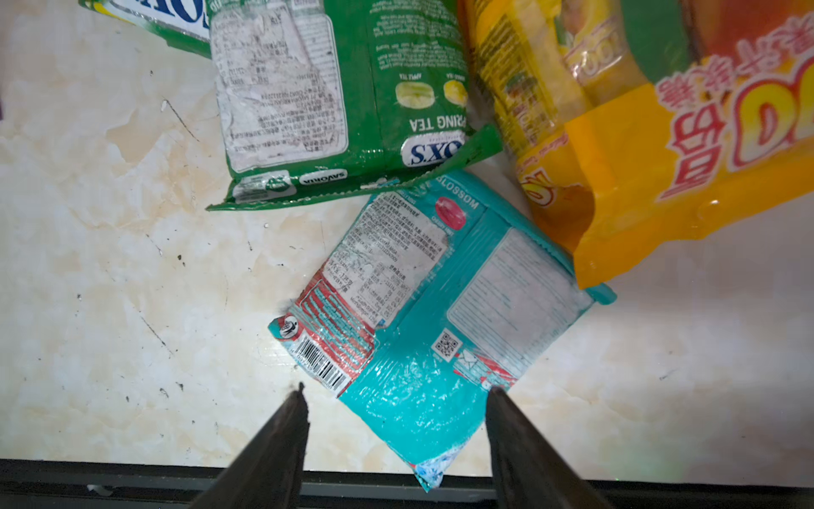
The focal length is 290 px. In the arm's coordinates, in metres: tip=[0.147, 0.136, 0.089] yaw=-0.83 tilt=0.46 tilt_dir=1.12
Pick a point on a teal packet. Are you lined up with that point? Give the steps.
Teal packet: at (442, 295)
Where the gripper would land: (410, 343)
Error right in the picture ≈ 0.016 m
Error up in the picture ≈ 0.022 m
Picture right, in the arm's axes = (cos(yaw), sin(yaw)) = (cos(-0.83), sin(-0.83)) = (0.675, -0.738)
Picture up, in the arm's axes = (-sin(yaw), cos(yaw)) = (0.738, 0.675)
Move = error right × picture right + error up × picture up = 0.016 × (0.675, -0.738) + 0.022 × (0.738, 0.675) = (0.027, 0.003) m
Target = tip + move = (0.147, 0.136) + (0.027, 0.003) = (0.174, 0.139) m
Distance to move = √(0.027² + 0.003²) = 0.027 m
Lined up (within 0.02 m)? 0.027 ≥ 0.02, so no
